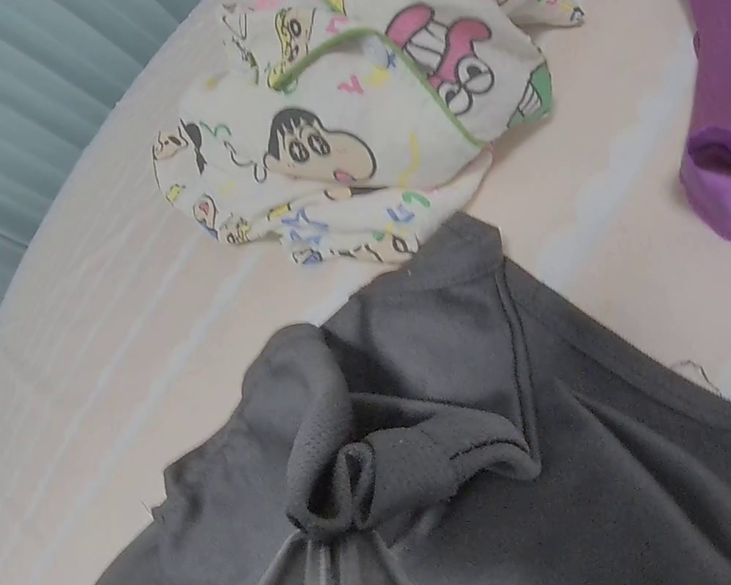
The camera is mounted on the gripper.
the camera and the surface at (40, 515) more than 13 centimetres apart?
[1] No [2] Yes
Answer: [2] Yes
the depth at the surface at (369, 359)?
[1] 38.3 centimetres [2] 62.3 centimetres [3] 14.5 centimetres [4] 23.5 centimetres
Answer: [3] 14.5 centimetres
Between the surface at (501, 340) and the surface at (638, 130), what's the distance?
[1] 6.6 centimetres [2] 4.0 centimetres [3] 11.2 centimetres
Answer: [3] 11.2 centimetres
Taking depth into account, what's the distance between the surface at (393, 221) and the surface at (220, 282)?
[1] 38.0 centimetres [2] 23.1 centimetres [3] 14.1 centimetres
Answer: [3] 14.1 centimetres
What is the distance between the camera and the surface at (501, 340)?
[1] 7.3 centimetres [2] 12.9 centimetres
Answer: [2] 12.9 centimetres
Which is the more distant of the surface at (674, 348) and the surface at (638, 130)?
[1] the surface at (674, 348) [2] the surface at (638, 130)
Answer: [2] the surface at (638, 130)
